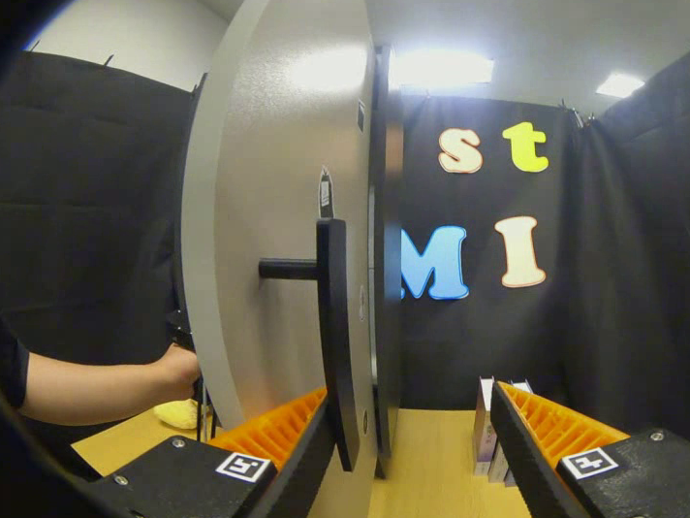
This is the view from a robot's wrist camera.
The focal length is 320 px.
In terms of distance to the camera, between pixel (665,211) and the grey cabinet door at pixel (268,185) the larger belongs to pixel (665,211).
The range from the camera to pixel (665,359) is 0.435 m.
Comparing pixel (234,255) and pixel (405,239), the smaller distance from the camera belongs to pixel (234,255).
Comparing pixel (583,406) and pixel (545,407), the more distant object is pixel (583,406).
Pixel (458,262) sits 1.018 m from the camera.
